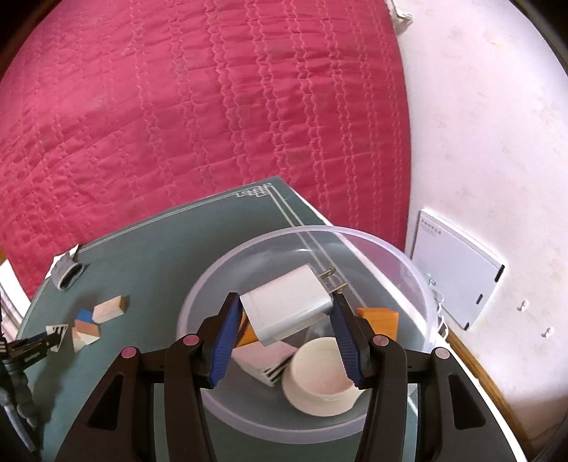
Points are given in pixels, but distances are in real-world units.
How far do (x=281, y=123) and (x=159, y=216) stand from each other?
0.39m

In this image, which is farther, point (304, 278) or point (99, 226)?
point (99, 226)

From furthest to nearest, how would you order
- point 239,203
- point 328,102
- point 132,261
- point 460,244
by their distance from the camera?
point 460,244 → point 328,102 → point 239,203 → point 132,261

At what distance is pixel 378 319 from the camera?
156 mm

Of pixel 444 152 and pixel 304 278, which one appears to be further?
pixel 444 152

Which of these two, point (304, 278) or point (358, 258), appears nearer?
point (304, 278)

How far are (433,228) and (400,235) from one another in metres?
0.17

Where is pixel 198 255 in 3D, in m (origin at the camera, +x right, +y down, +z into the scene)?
(-0.132, 0.023, 0.320)

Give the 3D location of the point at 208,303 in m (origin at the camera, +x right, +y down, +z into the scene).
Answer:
(-0.078, 0.064, 0.209)

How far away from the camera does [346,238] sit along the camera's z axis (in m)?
0.25

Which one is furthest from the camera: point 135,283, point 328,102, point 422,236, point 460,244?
point 422,236

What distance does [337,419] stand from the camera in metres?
0.11

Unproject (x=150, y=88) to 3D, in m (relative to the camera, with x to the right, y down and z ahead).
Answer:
(-0.322, -0.365, 0.357)

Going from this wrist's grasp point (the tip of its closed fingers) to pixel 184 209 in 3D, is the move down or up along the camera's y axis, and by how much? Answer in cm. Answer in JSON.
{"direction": "up", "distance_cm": 11.1}

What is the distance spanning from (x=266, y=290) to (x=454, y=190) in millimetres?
735

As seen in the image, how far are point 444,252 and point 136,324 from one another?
88.9 centimetres

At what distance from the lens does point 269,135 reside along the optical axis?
0.51 meters

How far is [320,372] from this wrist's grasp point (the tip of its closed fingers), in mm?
62

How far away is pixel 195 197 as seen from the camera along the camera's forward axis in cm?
53.0

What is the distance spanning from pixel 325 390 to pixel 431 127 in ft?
2.55

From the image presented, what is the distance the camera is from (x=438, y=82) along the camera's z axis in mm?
410

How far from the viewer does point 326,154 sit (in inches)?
22.49

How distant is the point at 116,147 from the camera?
39.6 cm

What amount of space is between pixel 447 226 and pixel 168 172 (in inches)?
34.67

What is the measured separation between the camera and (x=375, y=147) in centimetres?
59.9

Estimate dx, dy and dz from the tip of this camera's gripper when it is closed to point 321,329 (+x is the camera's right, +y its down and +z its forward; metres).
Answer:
(0.032, 0.043, 0.053)

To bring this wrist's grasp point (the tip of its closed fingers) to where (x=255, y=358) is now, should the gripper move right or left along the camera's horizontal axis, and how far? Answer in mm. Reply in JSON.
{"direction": "left", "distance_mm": 22}
